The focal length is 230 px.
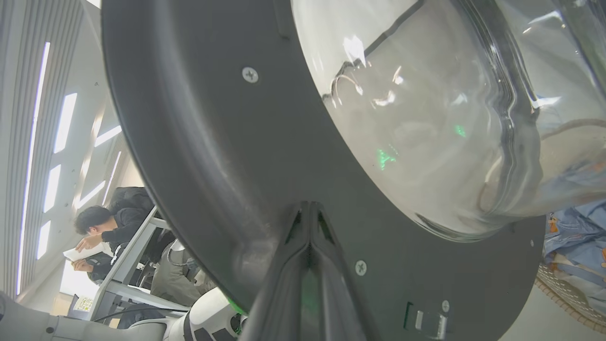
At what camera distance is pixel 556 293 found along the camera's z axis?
0.360 metres

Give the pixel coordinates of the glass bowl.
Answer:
(426, 118)
